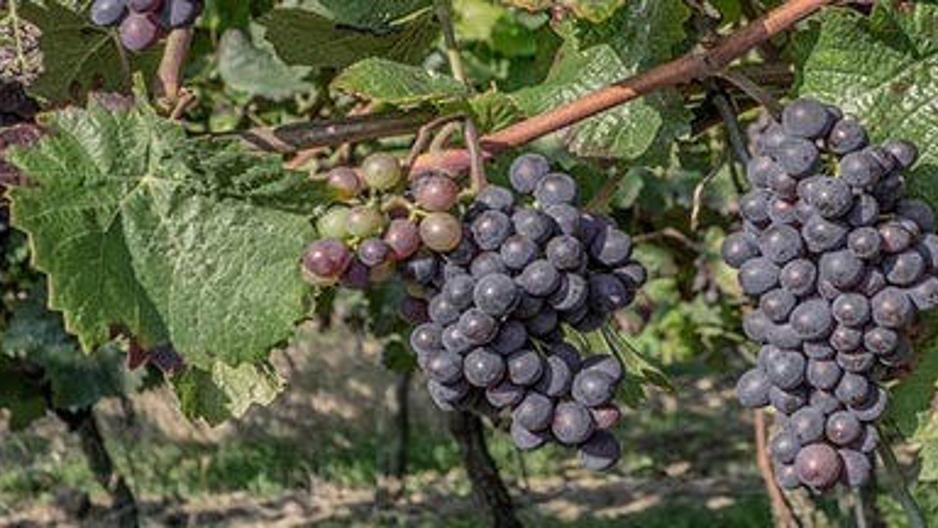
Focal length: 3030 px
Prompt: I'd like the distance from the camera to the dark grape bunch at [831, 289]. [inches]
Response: The dark grape bunch at [831, 289] sits about 44.9 inches away.

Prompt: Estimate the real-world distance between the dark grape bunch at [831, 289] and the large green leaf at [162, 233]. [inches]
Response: About 9.8 inches, straight-line.

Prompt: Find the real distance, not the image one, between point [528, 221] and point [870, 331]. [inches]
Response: About 5.5 inches.

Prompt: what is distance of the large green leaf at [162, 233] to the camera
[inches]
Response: Depth: 43.8 inches.

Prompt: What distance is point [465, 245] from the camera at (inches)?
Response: Depth: 43.6 inches.

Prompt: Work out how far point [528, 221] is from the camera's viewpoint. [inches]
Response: Estimated at 43.2 inches.

